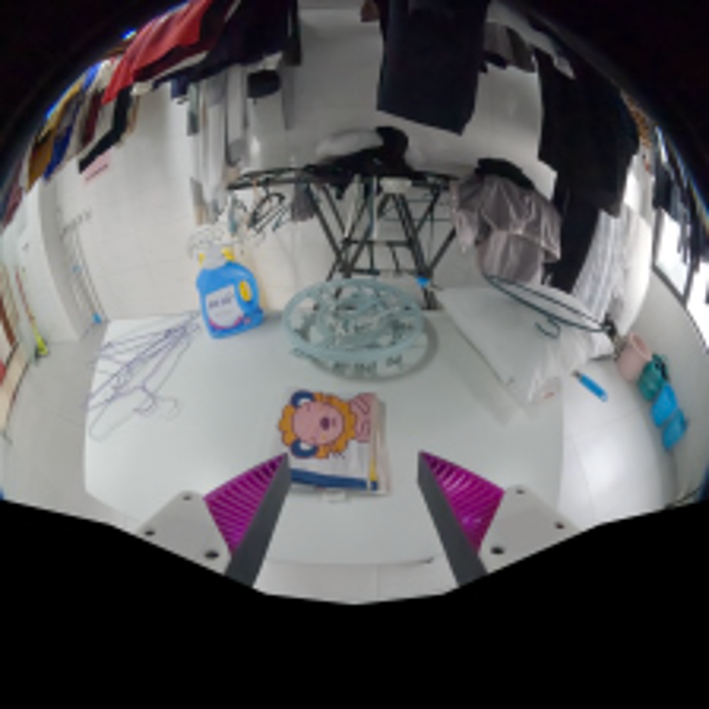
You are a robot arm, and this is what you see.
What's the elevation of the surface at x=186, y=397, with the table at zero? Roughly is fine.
About 0 centimetres

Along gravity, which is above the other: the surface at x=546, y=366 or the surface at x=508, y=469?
The surface at x=546, y=366

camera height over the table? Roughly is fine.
About 41 centimetres

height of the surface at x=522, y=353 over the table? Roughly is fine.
About 10 centimetres

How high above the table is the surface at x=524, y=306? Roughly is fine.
About 14 centimetres

